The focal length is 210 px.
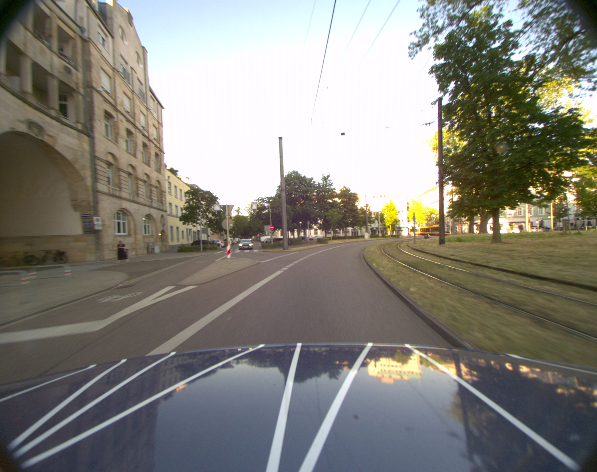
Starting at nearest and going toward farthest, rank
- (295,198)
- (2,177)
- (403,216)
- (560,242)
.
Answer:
(560,242)
(2,177)
(295,198)
(403,216)

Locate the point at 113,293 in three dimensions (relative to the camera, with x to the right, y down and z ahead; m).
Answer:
(-6.22, 1.85, 7.01)

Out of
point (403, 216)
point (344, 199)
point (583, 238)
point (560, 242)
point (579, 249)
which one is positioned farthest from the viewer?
point (403, 216)

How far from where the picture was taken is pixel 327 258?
13.8m

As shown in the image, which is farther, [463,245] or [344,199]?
[344,199]

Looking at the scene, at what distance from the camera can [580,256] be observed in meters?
7.64

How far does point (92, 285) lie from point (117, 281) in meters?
0.75

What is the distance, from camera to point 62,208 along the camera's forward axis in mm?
15578

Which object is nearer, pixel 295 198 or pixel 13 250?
pixel 13 250

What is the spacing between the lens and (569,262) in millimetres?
6981

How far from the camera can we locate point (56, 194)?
1543cm

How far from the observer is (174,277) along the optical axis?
9.19m

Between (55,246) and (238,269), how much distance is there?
16225 mm

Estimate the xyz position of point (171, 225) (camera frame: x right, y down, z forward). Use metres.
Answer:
(-18.84, -1.86, 30.72)

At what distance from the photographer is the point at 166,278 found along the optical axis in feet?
29.6

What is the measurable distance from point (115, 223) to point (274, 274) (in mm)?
18767

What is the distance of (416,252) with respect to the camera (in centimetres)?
1510

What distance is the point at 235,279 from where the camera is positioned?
800cm

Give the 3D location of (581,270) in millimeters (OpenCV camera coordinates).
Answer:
(7860, 903, 5853)

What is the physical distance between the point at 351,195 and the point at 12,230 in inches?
1718

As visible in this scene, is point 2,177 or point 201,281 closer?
point 201,281

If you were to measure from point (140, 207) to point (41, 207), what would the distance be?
7235 mm

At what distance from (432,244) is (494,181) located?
6.79 metres
